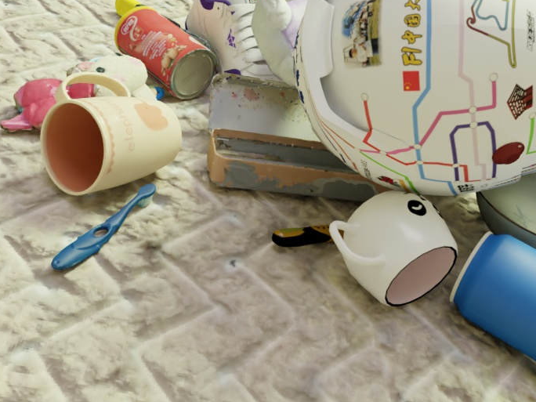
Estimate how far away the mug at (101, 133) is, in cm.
64.7
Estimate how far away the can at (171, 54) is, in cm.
84.4
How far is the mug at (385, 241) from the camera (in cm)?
59.0
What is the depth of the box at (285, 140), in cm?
75.0
